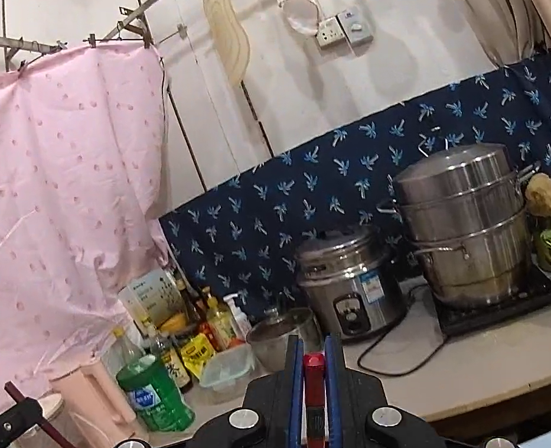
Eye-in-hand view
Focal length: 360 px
I'd like the distance from the camera to the spot at pixel column 194, row 95. [centimeters]
Answer:
128.5
I'd like the distance from the camera to the spot at pixel column 146, row 90. [centimeters]
Answer:
122.5
I'd like the distance from the camera to the spot at pixel column 376, row 158. [centimeters]
Answer:
102.6
I'd like the distance from the camera to the spot at pixel column 408, row 251. [centimeters]
Answer:
108.1
I'd like the distance from the camera to the spot at pixel column 98, row 334. [centimeters]
Answer:
92.2
I'd like the distance from the camera to the spot at pixel column 351, row 385. [centimeters]
Answer:
8.7
Estimate depth: the spot at pixel column 351, row 411. [centimeters]
Answer:
7.6
